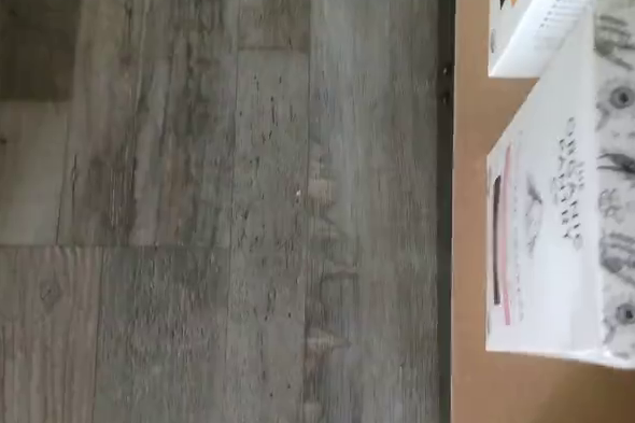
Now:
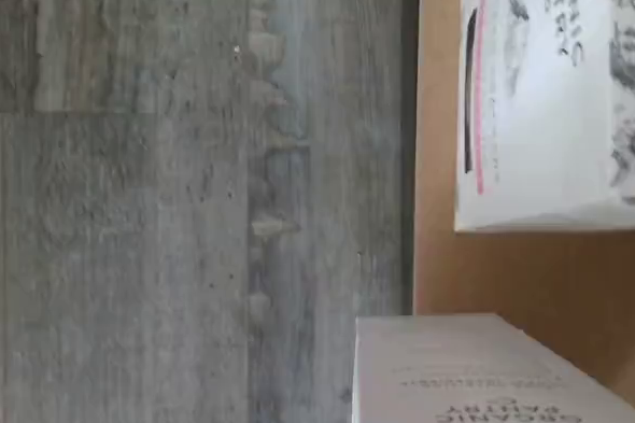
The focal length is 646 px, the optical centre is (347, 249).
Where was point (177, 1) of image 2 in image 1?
[250, 155]
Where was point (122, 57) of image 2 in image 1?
[203, 200]
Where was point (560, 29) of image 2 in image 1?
[565, 221]
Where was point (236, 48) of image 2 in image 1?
[298, 193]
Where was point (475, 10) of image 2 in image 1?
[499, 176]
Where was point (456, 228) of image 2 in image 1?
[487, 348]
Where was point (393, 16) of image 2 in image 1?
[429, 165]
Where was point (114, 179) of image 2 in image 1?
[193, 301]
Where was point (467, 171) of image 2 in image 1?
[496, 304]
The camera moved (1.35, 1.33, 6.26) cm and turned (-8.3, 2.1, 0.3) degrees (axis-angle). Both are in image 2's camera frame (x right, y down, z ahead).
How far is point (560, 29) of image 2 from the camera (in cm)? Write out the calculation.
Match in image 1: (565, 221)
Lens distortion: small
With the camera's turn undone = (565, 221) rotated by (8.3, -2.1, -0.3) degrees = (542, 126)
Parallax in y = 126 - 29 = 97 px
Pixels from centre = 126 - 249 = -123 px
Depth = (focal length × move down - pixels from centre × move ahead) / parallax = (646 × 1.33 - (-123) × 6.26) / 97 = (859.18 - (-769.98)) / 97 = 1629.16 / 97 = 16.8 cm
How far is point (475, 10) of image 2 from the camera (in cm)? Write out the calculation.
Match in image 1: (499, 176)
Lens distortion: small
With the camera's turn undone = (499, 176) rotated by (8.3, -2.1, -0.3) degrees = (477, 79)
Parallax in y = 79 - 10 = 69 px
Pixels from centre = 79 - 249 = -170 px
Depth = (focal length × move down - pixels from centre × move ahead) / parallax = (646 × 1.33 - (-170) × 6.26) / 69 = (859.18 - (-1064.2)) / 69 = 1923.38 / 69 = 27.9 cm
